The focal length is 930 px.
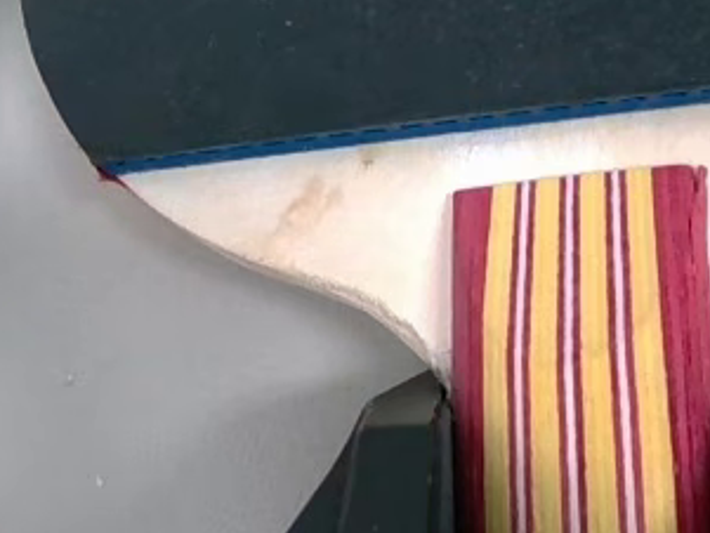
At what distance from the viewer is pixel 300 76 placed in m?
0.110

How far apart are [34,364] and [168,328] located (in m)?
0.018

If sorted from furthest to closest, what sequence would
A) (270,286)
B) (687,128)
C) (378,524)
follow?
(270,286) → (687,128) → (378,524)

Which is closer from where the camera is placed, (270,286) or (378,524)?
(378,524)

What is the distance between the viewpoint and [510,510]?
7.6 cm

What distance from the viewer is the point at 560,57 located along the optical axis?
0.101 meters

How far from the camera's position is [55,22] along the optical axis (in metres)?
0.123

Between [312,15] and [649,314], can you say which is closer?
[649,314]

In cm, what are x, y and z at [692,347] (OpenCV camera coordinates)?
(3.0, 0.7, 8.0)

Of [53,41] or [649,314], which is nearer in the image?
[649,314]

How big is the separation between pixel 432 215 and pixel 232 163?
25 millimetres

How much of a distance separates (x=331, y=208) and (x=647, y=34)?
3.9cm

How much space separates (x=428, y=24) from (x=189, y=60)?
0.095 ft

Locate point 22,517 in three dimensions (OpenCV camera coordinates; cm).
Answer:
(-4.1, 3.1, 12.0)

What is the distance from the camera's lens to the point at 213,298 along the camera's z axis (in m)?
0.129

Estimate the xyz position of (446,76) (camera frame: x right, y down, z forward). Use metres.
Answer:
(0.011, -0.021, 0.105)

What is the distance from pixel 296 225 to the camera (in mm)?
103

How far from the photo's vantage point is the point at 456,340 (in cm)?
8.7

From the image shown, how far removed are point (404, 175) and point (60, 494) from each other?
0.060m

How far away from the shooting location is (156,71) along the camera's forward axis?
116 millimetres

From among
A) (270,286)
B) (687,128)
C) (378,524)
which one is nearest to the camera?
(378,524)

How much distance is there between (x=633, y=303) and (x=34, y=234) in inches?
3.49

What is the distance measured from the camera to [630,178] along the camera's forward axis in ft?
0.295
